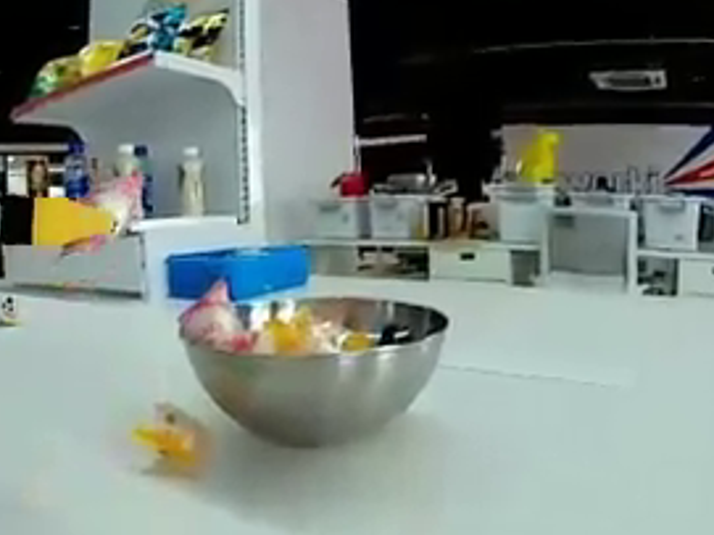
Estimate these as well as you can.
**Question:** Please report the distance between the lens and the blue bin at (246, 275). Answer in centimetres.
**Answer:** 107.6 centimetres

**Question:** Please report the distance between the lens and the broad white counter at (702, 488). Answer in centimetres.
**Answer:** 29.0 centimetres

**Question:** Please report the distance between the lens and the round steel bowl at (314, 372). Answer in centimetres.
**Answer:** 32.2 centimetres

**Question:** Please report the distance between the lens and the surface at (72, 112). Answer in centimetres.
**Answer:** 137.7 centimetres

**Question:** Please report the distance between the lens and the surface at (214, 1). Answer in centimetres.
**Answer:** 134.7 centimetres

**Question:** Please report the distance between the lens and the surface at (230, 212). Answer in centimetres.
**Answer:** 136.5 centimetres

